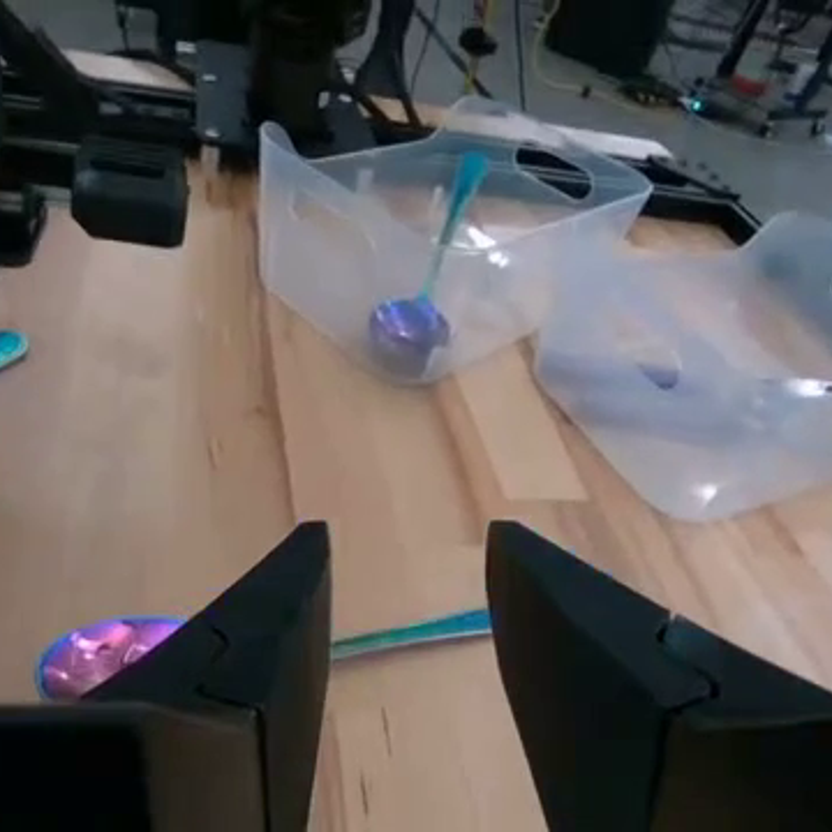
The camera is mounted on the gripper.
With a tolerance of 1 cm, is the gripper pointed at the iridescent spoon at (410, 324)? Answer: no
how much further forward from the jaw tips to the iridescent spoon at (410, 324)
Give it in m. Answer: Estimated 0.249 m.
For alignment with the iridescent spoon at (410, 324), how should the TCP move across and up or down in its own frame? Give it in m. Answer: Shift 0.017 m right and 0.026 m down.
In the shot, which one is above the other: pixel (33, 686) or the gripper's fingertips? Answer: The gripper's fingertips appear above pixel (33, 686) in the shot.
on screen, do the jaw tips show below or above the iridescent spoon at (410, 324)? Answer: In the frame, the jaw tips are below the iridescent spoon at (410, 324).
